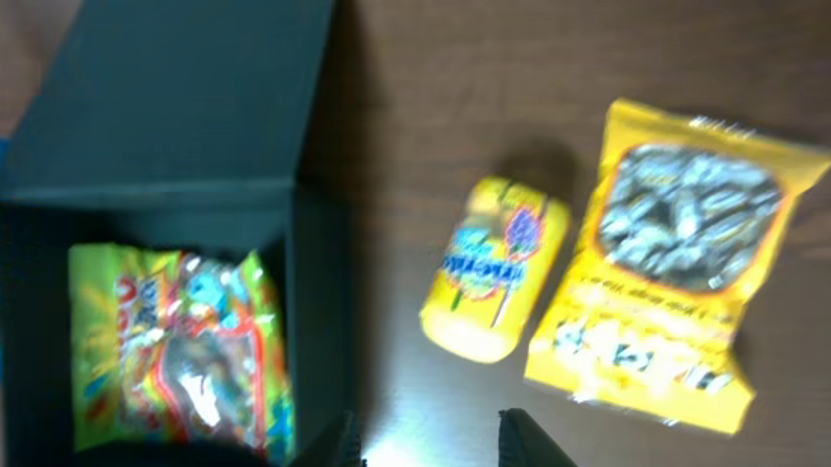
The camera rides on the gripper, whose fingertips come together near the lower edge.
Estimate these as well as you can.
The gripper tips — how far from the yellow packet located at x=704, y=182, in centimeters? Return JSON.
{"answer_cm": 23}
